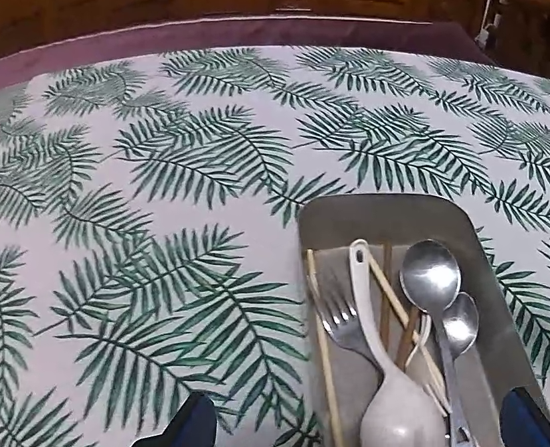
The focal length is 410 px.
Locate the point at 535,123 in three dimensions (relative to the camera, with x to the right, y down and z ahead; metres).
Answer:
(0.363, -0.160, 0.492)

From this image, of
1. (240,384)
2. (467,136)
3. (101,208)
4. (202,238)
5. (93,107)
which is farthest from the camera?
(93,107)

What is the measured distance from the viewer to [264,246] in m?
0.326

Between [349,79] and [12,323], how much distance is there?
497 millimetres

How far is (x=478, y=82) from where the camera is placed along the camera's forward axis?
0.573m

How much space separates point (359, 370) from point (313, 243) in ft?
0.339

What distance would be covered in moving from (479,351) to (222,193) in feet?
0.835

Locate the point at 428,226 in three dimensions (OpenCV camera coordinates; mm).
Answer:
(117, 1, 298)

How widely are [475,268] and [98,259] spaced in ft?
0.971

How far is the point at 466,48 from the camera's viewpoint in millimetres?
987

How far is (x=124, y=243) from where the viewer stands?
334mm

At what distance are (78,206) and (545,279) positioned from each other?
438 millimetres

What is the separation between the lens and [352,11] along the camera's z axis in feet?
3.751

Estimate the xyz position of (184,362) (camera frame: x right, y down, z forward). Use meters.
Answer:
(-0.063, 0.089, 0.256)

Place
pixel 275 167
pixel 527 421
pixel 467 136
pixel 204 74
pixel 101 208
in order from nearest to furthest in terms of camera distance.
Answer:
pixel 527 421 → pixel 101 208 → pixel 275 167 → pixel 467 136 → pixel 204 74

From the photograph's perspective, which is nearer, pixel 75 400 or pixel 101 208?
pixel 75 400

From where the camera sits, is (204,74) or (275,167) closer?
(275,167)

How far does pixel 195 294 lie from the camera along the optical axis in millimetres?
295

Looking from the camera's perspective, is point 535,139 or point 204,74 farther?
point 204,74

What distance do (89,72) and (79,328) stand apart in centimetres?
50.9

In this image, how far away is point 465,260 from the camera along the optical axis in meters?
0.270

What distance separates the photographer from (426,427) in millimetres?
193

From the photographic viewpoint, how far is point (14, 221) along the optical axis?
367 millimetres
